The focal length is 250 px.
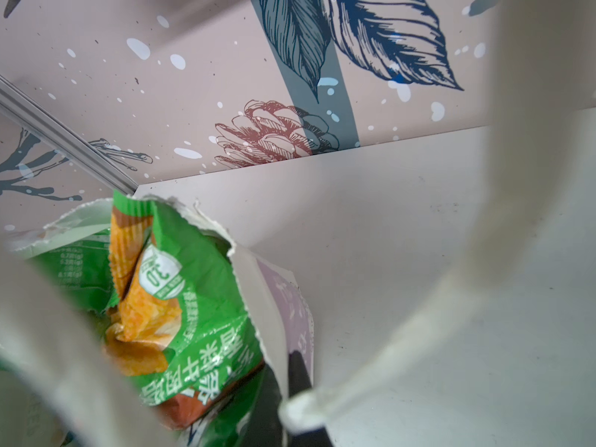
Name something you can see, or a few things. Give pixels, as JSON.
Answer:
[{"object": "snacks", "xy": [180, 309]}, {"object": "bag", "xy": [269, 294]}, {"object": "blurred white handle", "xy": [447, 278]}]

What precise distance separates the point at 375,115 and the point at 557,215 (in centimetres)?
23.9

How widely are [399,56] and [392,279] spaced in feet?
0.852

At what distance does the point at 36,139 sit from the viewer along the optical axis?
523 millimetres

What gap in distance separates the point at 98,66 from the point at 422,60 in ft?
1.665

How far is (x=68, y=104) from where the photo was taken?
0.490 metres

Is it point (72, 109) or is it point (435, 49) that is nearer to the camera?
point (435, 49)

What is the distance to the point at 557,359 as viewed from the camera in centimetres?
21.8

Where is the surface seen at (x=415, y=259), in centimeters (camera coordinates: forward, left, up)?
(29.9, -13.5, -3.8)

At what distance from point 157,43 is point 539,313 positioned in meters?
0.551

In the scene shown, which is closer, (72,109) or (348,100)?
(348,100)

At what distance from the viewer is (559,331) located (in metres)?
0.225

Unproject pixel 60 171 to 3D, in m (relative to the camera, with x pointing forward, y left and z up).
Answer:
(0.562, 0.563, 0.116)

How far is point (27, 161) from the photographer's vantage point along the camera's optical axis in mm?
510

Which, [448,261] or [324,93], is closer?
[448,261]

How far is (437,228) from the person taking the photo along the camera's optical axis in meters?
0.306

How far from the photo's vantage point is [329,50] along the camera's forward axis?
328mm

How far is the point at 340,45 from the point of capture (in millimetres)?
322
